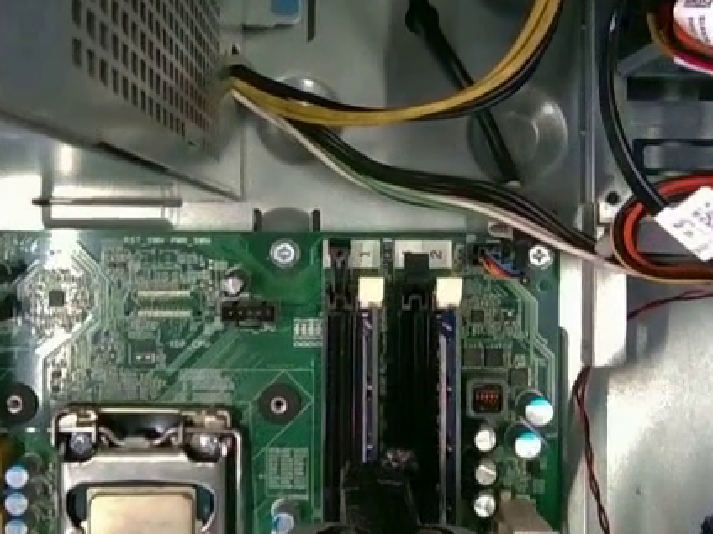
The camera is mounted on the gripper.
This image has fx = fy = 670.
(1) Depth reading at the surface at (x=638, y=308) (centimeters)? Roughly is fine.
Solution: 21
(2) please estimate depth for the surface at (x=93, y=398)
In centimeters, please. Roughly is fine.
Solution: 19
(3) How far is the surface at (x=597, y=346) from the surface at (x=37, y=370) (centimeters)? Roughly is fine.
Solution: 16
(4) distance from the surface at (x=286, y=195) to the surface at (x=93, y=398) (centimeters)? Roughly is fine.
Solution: 8
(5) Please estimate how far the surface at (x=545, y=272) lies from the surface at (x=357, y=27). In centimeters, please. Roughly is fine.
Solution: 9
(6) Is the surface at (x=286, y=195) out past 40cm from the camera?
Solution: nope
